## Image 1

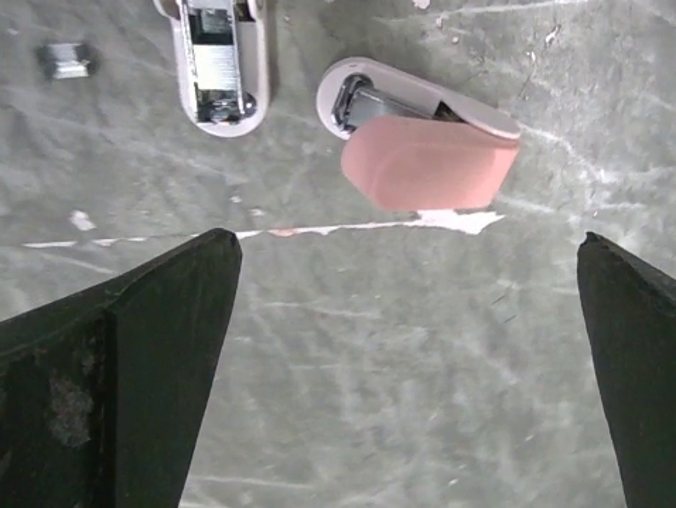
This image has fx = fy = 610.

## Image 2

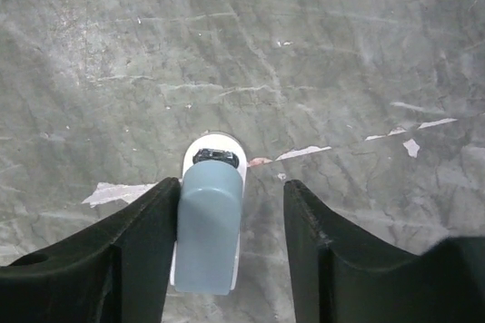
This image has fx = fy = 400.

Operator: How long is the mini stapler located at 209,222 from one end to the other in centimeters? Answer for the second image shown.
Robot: 6.7
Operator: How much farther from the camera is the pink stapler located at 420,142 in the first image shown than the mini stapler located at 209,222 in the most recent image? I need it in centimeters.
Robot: 3.1
